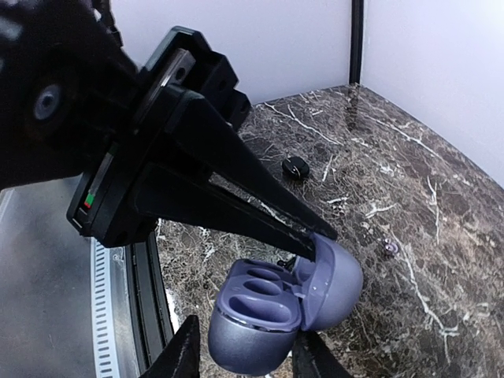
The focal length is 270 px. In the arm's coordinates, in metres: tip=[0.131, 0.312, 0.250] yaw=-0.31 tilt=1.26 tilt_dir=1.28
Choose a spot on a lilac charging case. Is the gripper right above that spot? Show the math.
Lilac charging case: pixel (266, 302)
Going straight down, the gripper lands at: (245, 326)
Error right in the picture ≈ 0.008 m
Error up in the picture ≈ 0.001 m
Picture right, in the arm's axes = (cos(yaw), sin(yaw)) = (cos(-0.31), sin(-0.31)) = (0.952, -0.305)
Picture up, in the arm's axes = (-sin(yaw), cos(yaw)) = (0.305, 0.952)
Move = error right × picture right + error up × picture up = 0.008 × (0.952, -0.305) + 0.001 × (0.305, 0.952) = (0.008, -0.001) m
Goal = tip + move = (0.131, 0.312) + (0.008, -0.001) = (0.139, 0.311) m
Distance to move = √(0.008² + (-0.001)²) = 0.008 m
Lined up (within 0.02 m)? 0.008 < 0.02, so yes
